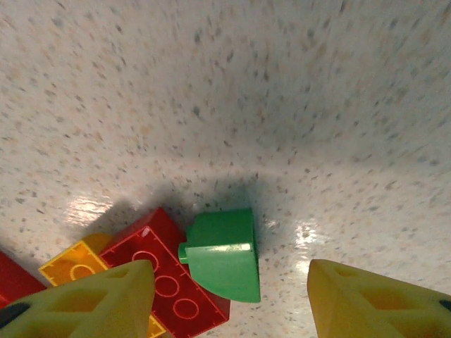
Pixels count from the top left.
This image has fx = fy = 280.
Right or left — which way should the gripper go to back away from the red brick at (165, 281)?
right
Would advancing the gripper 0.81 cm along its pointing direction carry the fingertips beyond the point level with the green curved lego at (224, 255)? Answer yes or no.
no
